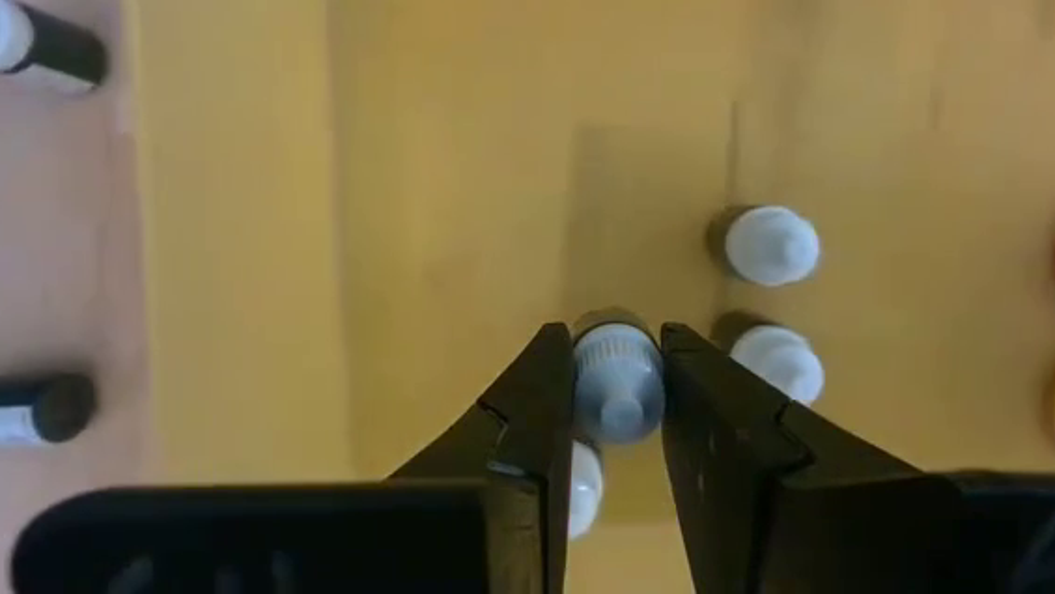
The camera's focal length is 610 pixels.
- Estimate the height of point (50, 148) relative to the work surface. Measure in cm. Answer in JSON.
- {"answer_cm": 0.0}
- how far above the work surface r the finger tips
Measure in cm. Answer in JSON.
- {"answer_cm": 6.2}
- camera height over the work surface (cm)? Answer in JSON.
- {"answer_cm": 17.0}
